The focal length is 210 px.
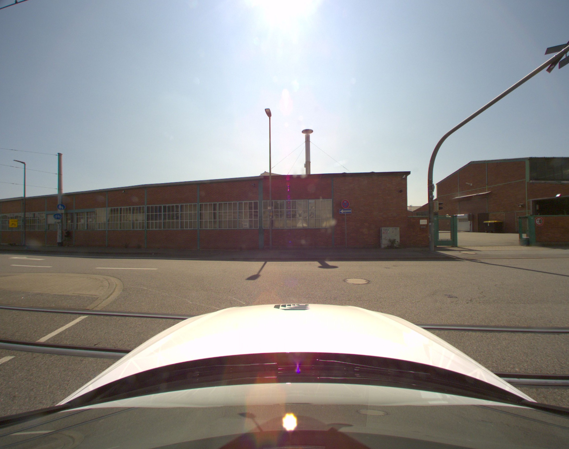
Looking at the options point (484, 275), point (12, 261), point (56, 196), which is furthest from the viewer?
point (56, 196)

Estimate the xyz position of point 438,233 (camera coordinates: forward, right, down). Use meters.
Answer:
(14.25, 10.06, 0.70)

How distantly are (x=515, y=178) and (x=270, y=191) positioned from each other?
84.0ft

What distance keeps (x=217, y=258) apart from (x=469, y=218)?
30.5 metres

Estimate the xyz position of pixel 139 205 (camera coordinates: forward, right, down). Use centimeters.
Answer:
(1791, -1255, -150)

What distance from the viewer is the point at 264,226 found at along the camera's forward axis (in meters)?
15.3

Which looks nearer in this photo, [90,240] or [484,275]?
[484,275]

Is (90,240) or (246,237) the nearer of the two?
(246,237)

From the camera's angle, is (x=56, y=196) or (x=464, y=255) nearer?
(x=464, y=255)

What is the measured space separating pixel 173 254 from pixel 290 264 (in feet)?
31.2

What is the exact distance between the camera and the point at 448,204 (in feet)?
101

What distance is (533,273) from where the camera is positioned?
7011 mm

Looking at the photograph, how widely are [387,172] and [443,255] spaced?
6.17m

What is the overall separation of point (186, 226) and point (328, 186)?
11478 millimetres

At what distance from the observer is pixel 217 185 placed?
16066 mm

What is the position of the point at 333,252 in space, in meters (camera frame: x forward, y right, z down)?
(12.84, 2.73, 1.72)

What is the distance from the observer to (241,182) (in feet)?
51.3

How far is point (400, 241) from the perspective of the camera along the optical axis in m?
14.4

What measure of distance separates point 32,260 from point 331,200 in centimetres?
1881

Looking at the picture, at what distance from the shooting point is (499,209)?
926 inches

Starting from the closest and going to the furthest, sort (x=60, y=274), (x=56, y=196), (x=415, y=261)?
(x=60, y=274) < (x=415, y=261) < (x=56, y=196)

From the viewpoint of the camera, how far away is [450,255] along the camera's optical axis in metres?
11.1

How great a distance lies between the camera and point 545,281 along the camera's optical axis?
585 cm
